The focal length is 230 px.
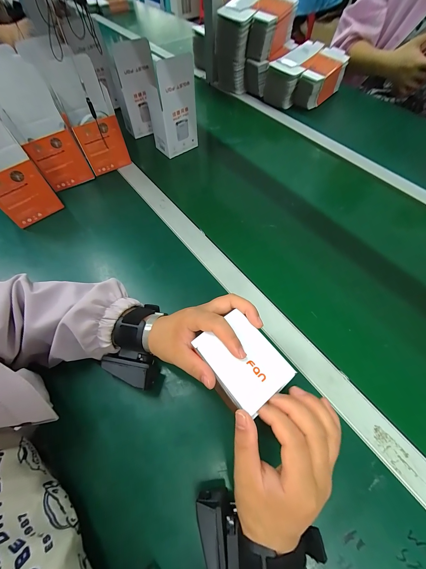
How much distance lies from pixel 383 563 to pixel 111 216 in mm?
607

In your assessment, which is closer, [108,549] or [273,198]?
[108,549]

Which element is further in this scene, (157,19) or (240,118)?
(157,19)

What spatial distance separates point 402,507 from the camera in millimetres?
242

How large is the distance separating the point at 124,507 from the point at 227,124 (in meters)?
0.813

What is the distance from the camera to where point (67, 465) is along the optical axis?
10.35 inches

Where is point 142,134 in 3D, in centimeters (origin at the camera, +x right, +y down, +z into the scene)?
(-19.1, -40.5, 62.3)

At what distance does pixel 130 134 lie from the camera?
1.999 ft

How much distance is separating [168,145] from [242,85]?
373 millimetres

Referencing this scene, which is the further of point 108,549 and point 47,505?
point 108,549

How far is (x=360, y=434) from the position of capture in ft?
0.895

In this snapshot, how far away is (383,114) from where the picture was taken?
762 mm

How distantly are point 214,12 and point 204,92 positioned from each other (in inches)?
8.40

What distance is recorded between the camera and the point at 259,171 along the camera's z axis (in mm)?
540

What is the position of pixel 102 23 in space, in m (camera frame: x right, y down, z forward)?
(-0.602, -1.419, 1.257)

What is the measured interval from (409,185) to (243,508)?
2.090 feet

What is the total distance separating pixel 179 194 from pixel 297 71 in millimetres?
449

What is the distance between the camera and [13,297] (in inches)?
10.63

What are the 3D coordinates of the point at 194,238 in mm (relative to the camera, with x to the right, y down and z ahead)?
(-36, -86, 434)

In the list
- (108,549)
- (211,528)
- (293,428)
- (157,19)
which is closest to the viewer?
(293,428)

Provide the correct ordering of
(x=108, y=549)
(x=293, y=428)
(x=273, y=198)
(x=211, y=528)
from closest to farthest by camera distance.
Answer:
(x=293, y=428), (x=211, y=528), (x=108, y=549), (x=273, y=198)

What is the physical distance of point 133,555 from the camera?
0.229 m

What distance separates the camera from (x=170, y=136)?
20.52 inches
